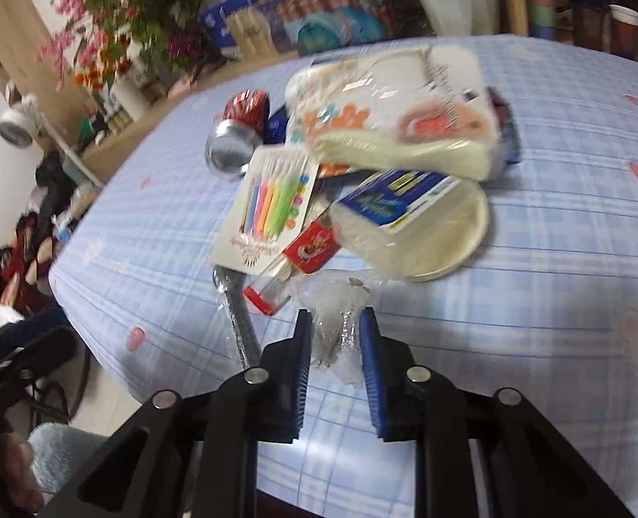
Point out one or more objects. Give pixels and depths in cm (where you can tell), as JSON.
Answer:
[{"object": "napkin pack", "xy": [384, 113], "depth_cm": 19.6}, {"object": "crumpled clear plastic wrapper", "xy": [335, 323]}]

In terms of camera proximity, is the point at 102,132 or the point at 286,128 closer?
the point at 286,128

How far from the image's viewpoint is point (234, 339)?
192 millimetres

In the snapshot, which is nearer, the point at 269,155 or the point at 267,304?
the point at 267,304

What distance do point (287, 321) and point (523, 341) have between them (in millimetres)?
138

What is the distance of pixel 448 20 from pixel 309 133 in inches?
15.71

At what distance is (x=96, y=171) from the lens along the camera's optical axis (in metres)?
1.288

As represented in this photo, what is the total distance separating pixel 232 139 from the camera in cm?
25.7

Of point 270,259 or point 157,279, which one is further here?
point 157,279

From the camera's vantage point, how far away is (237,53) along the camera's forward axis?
796mm

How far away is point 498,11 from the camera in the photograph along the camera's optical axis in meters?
0.320

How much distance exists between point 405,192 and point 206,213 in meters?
0.204

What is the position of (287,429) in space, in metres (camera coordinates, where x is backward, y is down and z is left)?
(-0.066, 0.042, 0.008)

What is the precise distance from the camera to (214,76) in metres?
0.800

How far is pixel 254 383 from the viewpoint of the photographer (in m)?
0.074

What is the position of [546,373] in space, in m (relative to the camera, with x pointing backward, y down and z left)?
(-0.111, 0.059, -0.112)

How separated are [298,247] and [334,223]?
0.038 meters

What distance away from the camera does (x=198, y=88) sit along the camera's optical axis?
788 millimetres
